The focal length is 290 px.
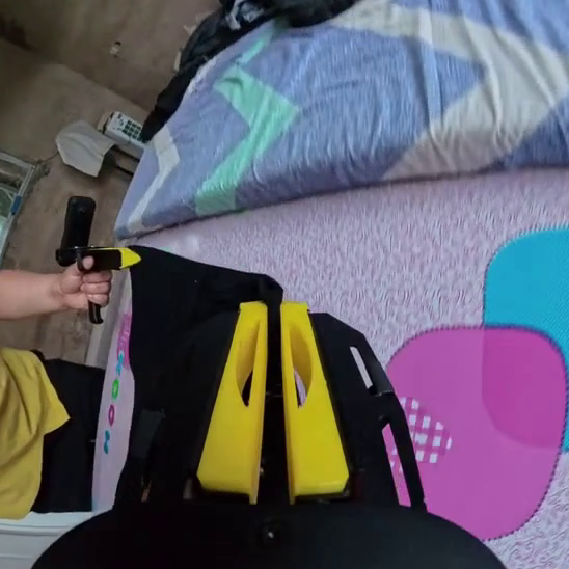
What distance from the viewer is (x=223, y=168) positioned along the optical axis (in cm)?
31.7

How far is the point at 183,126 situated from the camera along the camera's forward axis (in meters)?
0.464

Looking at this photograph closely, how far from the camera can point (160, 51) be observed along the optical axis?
202.7 centimetres

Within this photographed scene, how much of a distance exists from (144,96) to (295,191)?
127.69 inches

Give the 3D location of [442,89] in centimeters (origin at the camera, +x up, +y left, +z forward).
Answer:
(13.7, -11.1, 16.6)

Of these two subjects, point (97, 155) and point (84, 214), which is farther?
point (97, 155)

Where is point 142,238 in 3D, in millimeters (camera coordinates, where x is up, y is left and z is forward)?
(98, 288, 562)

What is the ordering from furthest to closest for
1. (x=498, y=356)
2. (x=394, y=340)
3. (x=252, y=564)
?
(x=394, y=340) > (x=498, y=356) > (x=252, y=564)

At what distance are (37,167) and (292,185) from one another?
2.843 metres

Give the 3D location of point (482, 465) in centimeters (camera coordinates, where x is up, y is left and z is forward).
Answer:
(-10.3, -11.9, 13.1)

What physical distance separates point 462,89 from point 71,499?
34.95 inches

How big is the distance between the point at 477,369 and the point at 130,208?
58.9 centimetres

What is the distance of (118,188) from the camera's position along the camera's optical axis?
8.110 ft

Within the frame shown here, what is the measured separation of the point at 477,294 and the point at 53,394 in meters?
0.731

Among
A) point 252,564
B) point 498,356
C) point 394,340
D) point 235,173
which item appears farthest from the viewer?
point 235,173

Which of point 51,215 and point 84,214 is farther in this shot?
point 51,215

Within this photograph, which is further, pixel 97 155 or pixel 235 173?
pixel 97 155

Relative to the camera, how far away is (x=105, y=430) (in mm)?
458

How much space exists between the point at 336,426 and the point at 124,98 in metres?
3.487

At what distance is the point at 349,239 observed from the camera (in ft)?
0.801

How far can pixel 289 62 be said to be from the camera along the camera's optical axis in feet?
0.989

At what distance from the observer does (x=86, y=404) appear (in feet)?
1.755

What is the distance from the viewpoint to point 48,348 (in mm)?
2004
